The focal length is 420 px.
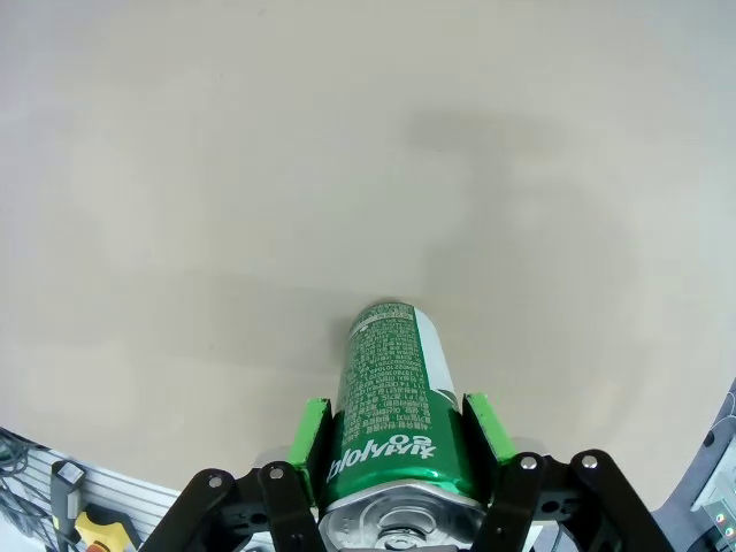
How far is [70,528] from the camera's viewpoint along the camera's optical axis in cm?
44.5

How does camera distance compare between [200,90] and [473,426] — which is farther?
[200,90]

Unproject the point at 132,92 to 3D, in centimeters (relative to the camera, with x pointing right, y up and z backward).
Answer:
(-12.0, 9.6, -16.9)

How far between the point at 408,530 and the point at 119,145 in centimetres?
21.1

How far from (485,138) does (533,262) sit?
6.2 centimetres

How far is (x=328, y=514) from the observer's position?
0.09 meters

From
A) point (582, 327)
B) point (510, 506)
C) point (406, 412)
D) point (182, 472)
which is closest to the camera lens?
point (510, 506)

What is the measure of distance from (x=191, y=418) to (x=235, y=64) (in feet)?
0.66

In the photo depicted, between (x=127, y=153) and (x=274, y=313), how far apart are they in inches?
4.47

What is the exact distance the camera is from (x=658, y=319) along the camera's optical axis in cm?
19.1

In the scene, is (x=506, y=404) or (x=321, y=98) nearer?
(x=321, y=98)

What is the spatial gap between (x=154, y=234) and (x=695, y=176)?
28.0 centimetres

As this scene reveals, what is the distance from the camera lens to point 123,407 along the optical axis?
0.24m

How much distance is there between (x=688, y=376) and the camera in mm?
203

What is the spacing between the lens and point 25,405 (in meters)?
0.25

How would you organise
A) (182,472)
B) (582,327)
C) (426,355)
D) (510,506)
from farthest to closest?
(182,472), (582,327), (426,355), (510,506)

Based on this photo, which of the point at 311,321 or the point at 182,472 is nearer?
the point at 311,321

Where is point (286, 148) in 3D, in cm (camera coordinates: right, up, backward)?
(-3.8, 6.1, -17.6)

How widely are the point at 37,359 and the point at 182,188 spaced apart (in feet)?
0.62

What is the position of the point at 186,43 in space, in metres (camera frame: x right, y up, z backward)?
(-0.088, 0.115, -0.160)

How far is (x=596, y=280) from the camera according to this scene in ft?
0.61

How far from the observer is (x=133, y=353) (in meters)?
0.22

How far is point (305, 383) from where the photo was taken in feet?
0.71
